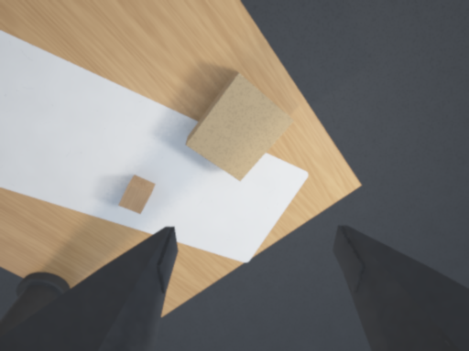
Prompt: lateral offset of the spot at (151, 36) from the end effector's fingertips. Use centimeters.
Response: About 12.2 centimeters left, I think.

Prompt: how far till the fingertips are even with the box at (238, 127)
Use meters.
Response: Around 0.234 meters forward.

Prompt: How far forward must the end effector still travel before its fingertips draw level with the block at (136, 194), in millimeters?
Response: It's 227 millimeters.

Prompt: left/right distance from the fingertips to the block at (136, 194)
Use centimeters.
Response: Best guess: 16.7 centimeters left.

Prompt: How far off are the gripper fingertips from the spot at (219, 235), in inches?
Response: Distance is 14.2 inches.

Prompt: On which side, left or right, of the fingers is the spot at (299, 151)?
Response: I'm going with right.

